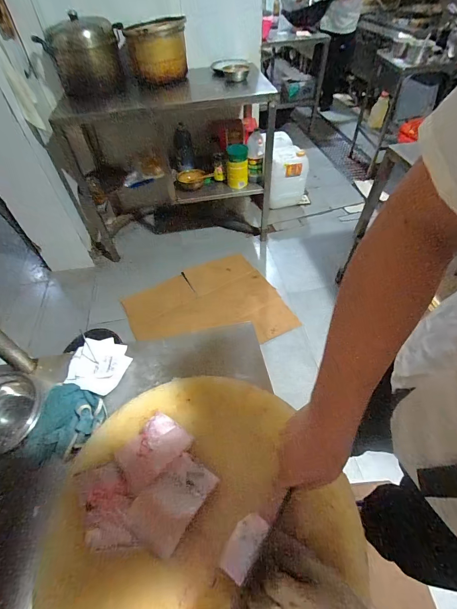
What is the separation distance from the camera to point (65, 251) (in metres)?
1.891

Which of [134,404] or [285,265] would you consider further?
[285,265]

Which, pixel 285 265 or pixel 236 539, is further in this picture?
pixel 285 265

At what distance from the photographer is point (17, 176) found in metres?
1.533

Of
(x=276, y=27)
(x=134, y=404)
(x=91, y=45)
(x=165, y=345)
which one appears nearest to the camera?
(x=134, y=404)

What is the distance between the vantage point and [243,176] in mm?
1724

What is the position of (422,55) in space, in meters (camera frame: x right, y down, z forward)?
(1.242, -1.591, 1.920)

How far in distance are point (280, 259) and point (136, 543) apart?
1.726 metres

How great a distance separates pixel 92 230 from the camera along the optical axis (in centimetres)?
190.5

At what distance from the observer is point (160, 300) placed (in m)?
1.662

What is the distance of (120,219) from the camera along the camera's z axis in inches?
87.62

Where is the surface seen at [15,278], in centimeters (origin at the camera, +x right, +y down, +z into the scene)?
(-137.3, -17.0, 186.1)

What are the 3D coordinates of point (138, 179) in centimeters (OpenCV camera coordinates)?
(-56.0, -77.9, 182.1)

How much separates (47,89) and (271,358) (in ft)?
6.187

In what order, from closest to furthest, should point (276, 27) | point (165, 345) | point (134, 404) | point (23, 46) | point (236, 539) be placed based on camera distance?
1. point (236, 539)
2. point (134, 404)
3. point (165, 345)
4. point (23, 46)
5. point (276, 27)

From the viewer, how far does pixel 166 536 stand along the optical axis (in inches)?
16.86

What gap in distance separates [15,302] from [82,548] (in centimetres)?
180.8

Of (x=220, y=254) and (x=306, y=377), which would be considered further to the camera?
(x=220, y=254)

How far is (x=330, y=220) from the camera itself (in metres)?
2.185

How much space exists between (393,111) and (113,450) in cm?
267.3

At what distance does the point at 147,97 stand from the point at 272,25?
1.349 metres

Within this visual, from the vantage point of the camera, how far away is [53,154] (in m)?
1.498

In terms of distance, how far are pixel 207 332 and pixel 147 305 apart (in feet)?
3.230
